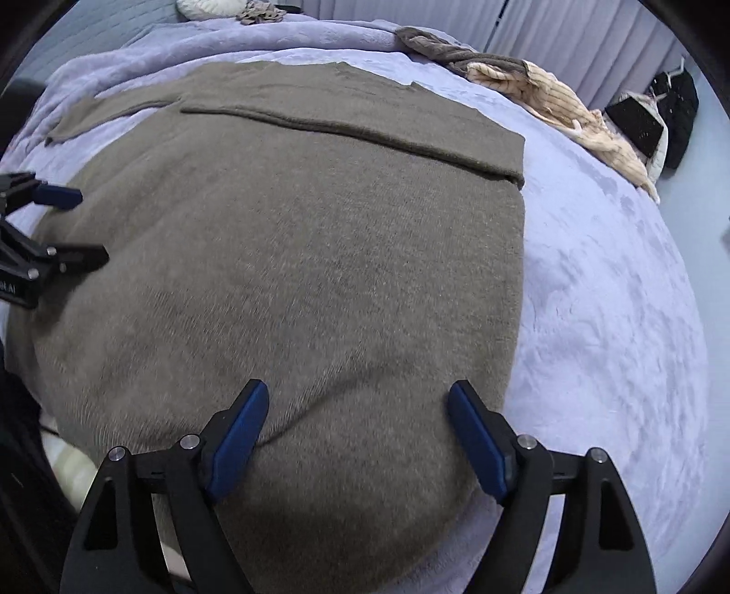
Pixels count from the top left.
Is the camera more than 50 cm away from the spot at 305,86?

No

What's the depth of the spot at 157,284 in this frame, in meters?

0.120 m

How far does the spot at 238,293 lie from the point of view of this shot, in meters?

0.126 m

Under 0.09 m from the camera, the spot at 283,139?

No

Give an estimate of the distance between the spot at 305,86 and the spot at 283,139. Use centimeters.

15.6 cm

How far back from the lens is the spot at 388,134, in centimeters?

20.8 cm

